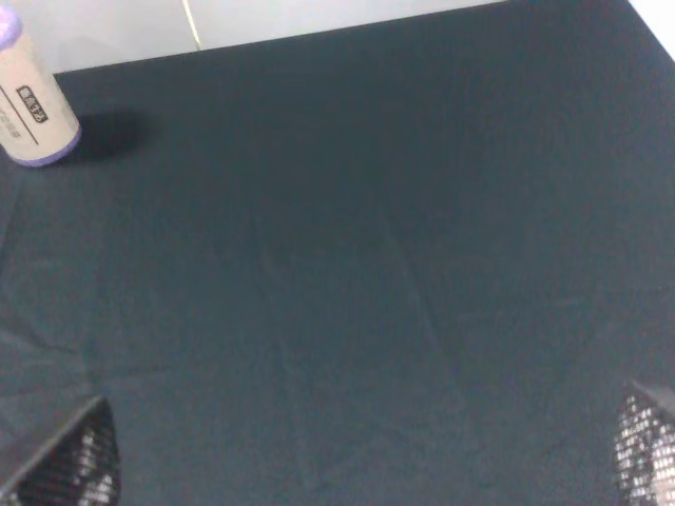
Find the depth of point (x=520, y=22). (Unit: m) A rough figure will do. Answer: Approx. 0.56 metres
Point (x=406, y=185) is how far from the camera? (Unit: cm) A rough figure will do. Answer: Approx. 45 centimetres
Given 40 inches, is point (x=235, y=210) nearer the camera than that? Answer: Yep
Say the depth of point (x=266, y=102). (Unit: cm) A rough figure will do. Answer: Approx. 53 centimetres
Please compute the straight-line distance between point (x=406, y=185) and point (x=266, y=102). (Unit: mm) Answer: Approx. 151 millimetres
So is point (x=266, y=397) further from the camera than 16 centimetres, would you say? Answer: Yep
